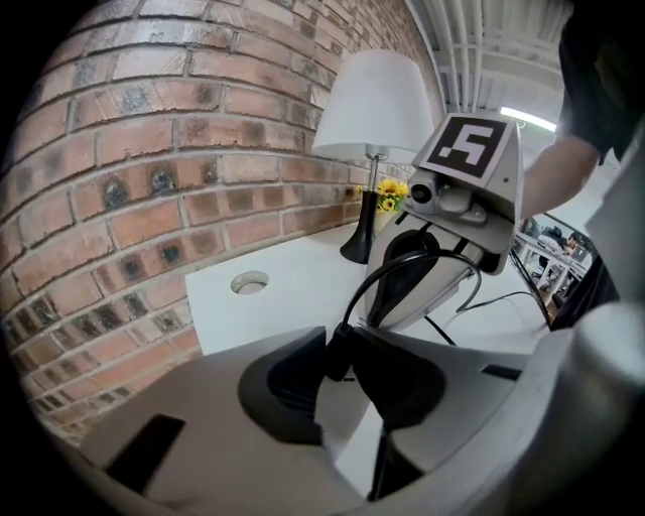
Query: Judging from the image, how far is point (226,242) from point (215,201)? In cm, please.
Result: 7.7 cm
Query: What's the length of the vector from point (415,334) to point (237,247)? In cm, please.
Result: 31.7 cm
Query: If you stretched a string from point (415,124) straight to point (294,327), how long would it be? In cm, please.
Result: 28.3 cm
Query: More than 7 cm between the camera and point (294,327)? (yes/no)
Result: yes
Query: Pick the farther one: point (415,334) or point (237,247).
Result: point (237,247)
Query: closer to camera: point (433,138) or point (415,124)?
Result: point (433,138)
